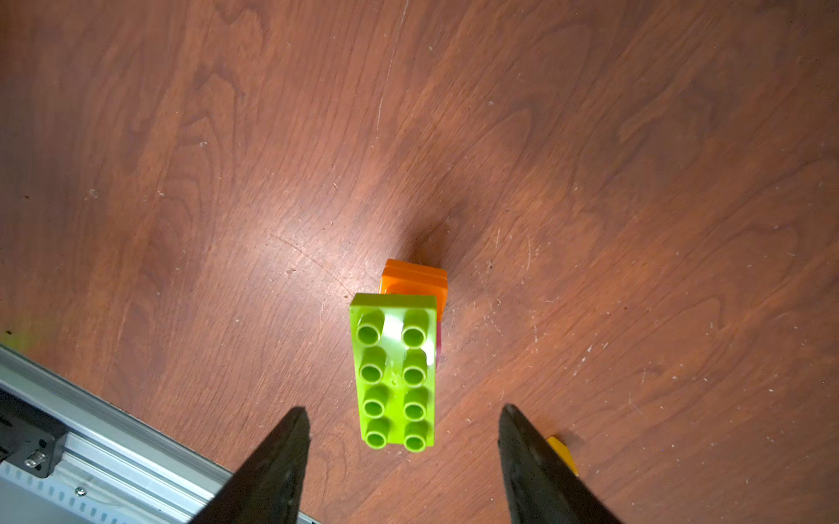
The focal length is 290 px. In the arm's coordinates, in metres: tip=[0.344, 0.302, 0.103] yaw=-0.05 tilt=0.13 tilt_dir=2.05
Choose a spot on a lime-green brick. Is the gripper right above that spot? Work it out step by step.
Lime-green brick: at (391, 321)
Going straight down, the gripper lands at: (411, 365)
Gap right in the picture: about -0.009 m
Gap up in the picture: about 0.017 m
Picture right, in the arm's axes = (cos(yaw), sin(yaw)) = (cos(-0.05), sin(-0.05)) = (0.999, -0.050)
Picture up, in the arm's axes = (-sin(yaw), cos(yaw)) = (0.050, 0.999)
Move = gap right * picture right + gap up * picture up = -0.009 * (0.999, -0.050) + 0.017 * (0.050, 0.999) = (-0.008, 0.017) m
Target = tip + move = (0.344, 0.302) + (-0.008, 0.017) = (0.336, 0.319) m
Length of the move = sqrt((-0.008)^2 + 0.017^2) = 0.019 m
Lined up (within 0.02 m)? 0.019 < 0.02, so yes
